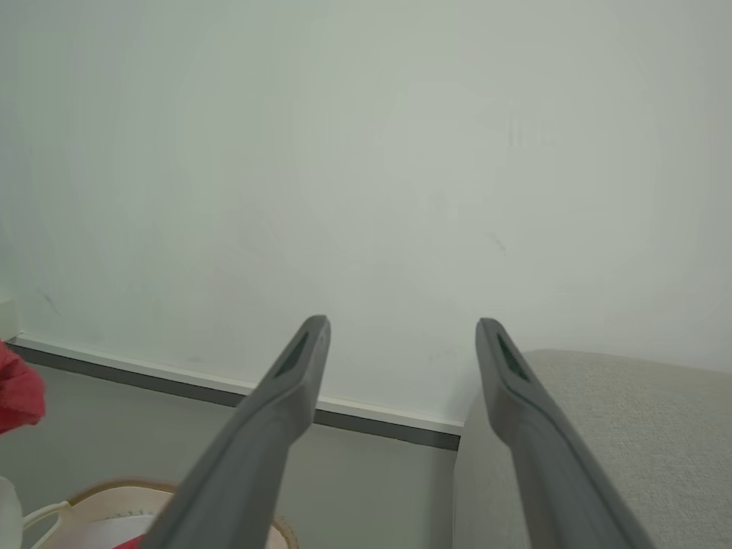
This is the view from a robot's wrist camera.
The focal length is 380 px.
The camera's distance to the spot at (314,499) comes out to 62 cm.
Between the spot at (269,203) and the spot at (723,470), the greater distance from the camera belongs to the spot at (269,203).
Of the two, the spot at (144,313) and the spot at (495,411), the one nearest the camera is the spot at (495,411).
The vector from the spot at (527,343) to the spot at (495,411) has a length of 60 cm.
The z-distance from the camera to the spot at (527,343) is 62 cm.
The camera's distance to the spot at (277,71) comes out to 58 cm.
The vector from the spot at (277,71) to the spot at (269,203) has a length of 20 cm.
